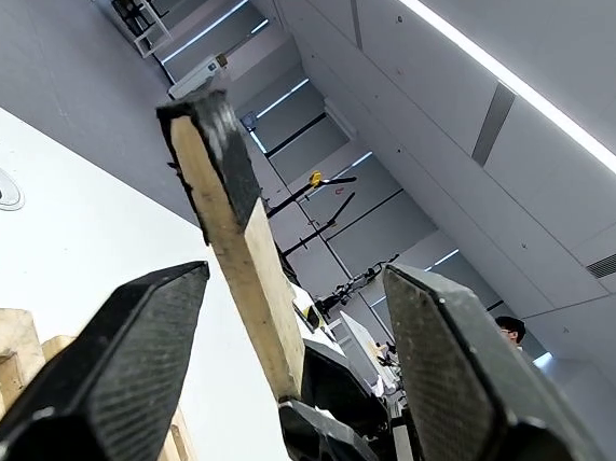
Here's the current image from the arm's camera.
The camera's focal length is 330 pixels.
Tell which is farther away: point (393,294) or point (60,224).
point (60,224)

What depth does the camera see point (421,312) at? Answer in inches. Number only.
2.8

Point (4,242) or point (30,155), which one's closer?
point (4,242)

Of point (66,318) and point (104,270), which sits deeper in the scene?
point (104,270)

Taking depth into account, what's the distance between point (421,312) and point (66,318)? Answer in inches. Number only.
12.1

